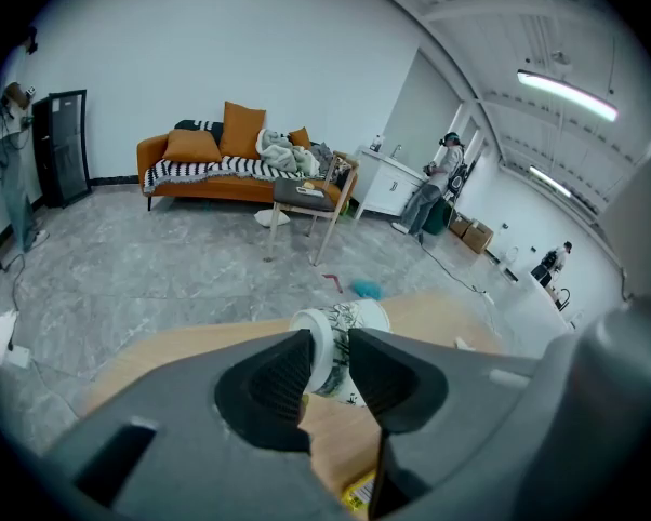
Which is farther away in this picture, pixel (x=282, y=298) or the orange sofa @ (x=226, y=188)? orange sofa @ (x=226, y=188)
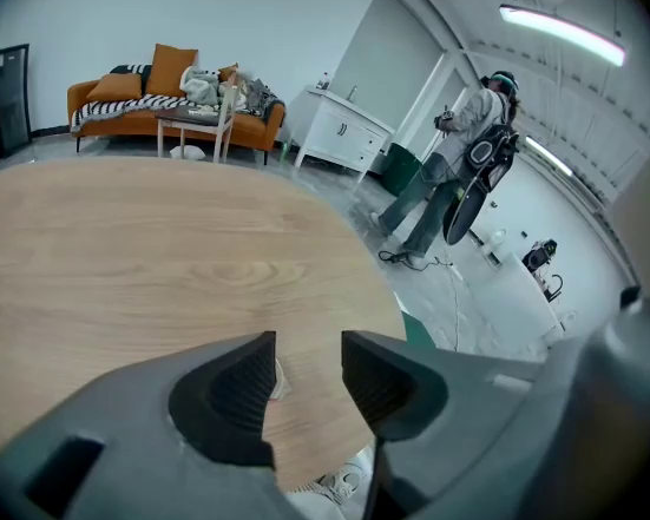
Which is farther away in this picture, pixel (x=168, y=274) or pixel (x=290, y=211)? pixel (x=290, y=211)
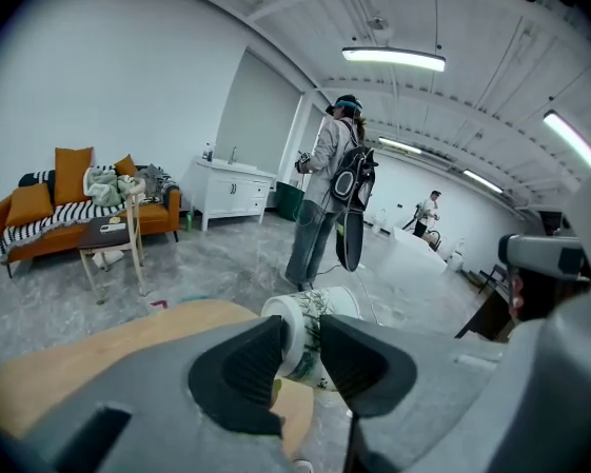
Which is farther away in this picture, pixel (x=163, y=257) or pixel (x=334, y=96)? pixel (x=334, y=96)
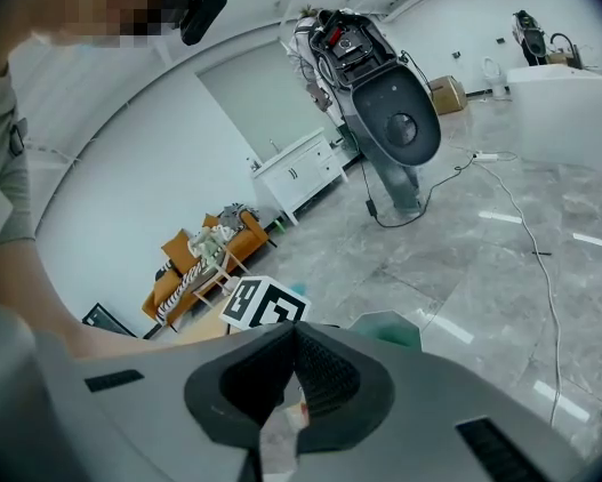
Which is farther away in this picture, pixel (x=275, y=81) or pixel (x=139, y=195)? pixel (x=275, y=81)
